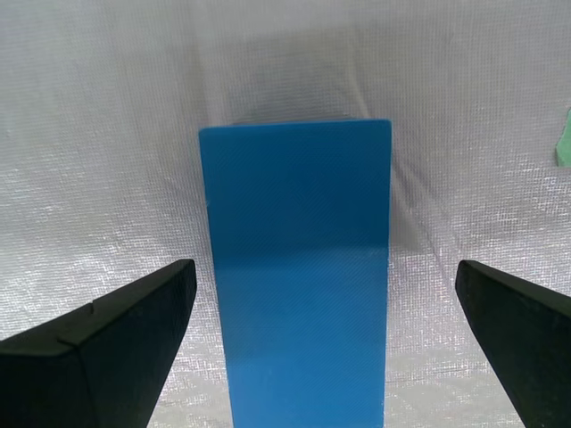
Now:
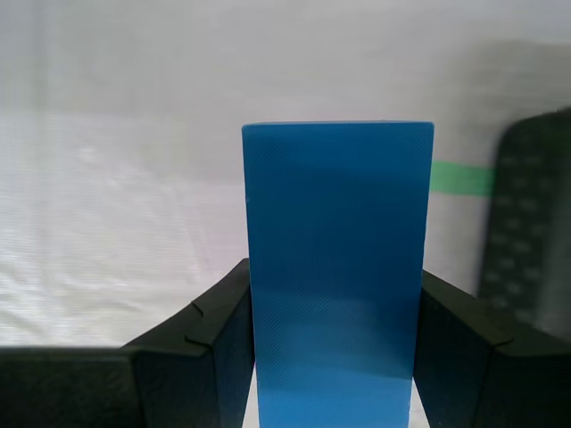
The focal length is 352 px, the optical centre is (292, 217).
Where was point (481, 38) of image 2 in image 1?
out of view
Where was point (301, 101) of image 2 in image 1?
out of view
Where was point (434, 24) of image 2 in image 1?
out of view
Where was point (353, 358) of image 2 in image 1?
moved
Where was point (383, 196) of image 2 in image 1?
moved
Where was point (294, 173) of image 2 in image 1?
moved
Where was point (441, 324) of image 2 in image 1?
on the gripper
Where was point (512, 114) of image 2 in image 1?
out of view
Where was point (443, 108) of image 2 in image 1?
out of view
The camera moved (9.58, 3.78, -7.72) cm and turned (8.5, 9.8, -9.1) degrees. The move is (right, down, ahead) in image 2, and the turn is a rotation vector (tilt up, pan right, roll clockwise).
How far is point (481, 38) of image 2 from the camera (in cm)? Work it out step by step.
In image 1: out of view, so can't triangulate
Depth by eye ≈ 20.1 cm
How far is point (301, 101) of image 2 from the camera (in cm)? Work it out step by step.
In image 1: out of view, so can't triangulate
Depth by eye ≈ 19.6 cm
